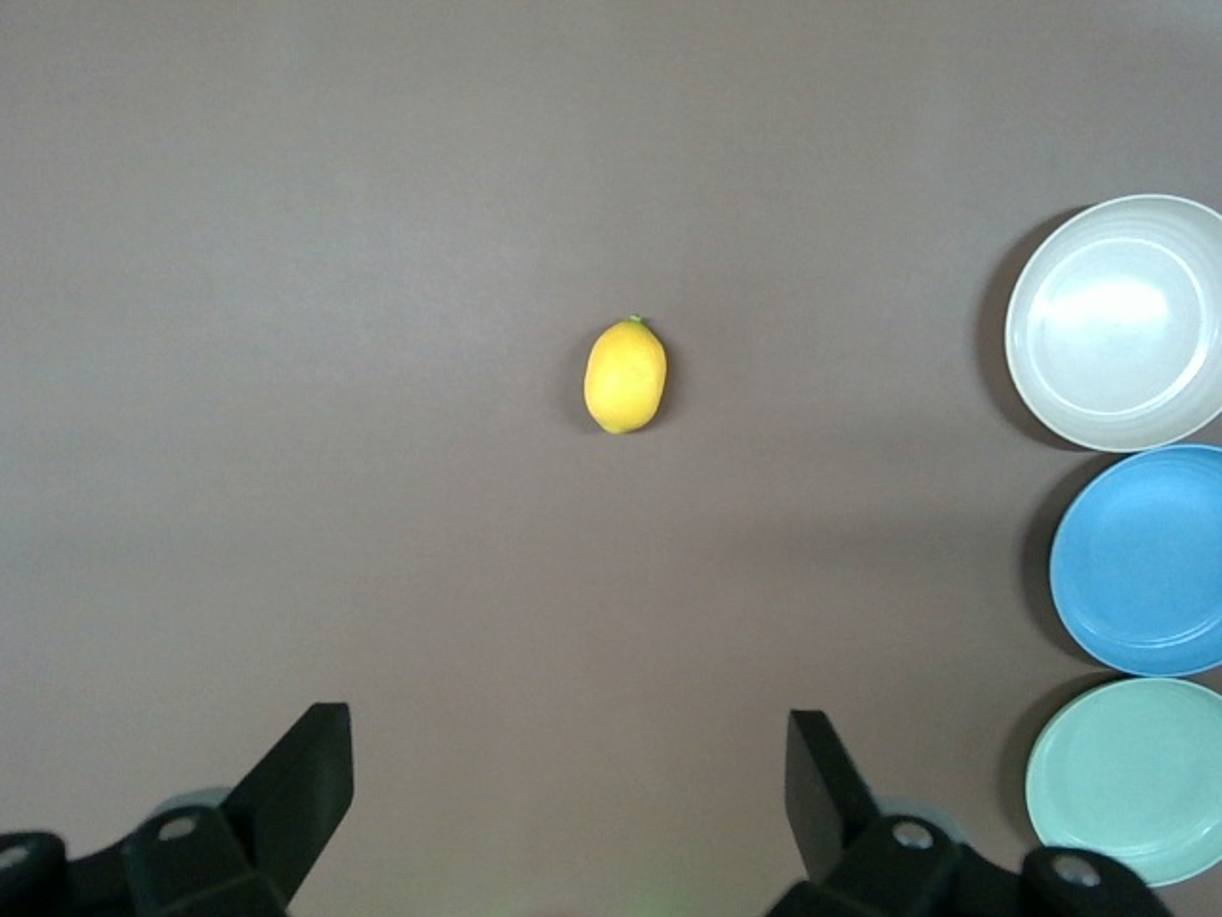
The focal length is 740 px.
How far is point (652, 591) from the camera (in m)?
0.649
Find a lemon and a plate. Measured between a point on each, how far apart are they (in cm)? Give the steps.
Lemon: pixel (625, 371), depth ~ 56.3 cm
Plate: pixel (1114, 348), depth ~ 59.2 cm
Gap across the image ~ 39.6 cm
Depth gap = 59.2 - 56.3 = 2.9 cm
Total distance = sqrt(gap across the image**2 + depth gap**2) = sqrt(39.6**2 + 2.9**2) = 39.7 cm
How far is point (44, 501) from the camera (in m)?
0.657
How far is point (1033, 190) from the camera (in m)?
0.583
